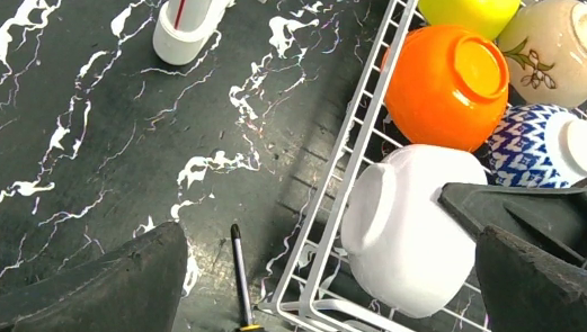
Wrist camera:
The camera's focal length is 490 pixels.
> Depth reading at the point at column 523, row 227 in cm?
25.4 cm
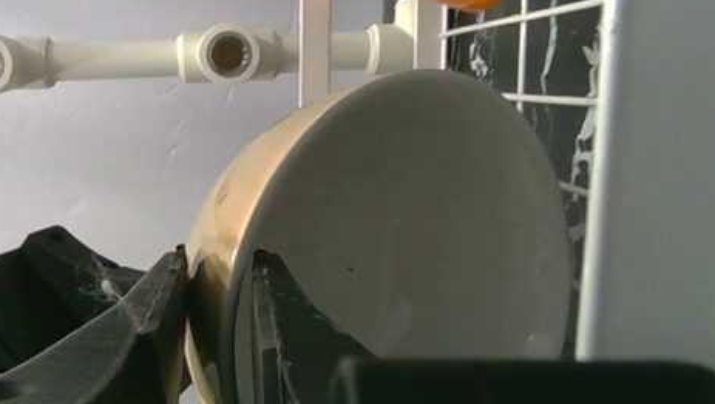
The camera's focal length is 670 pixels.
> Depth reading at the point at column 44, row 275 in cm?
28.3 cm
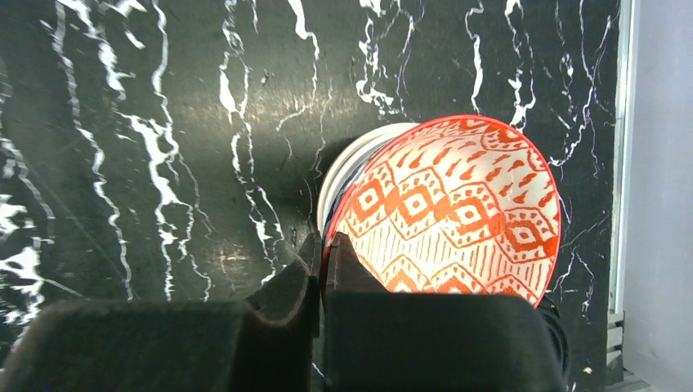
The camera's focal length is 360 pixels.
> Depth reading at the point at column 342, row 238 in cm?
13.5 cm
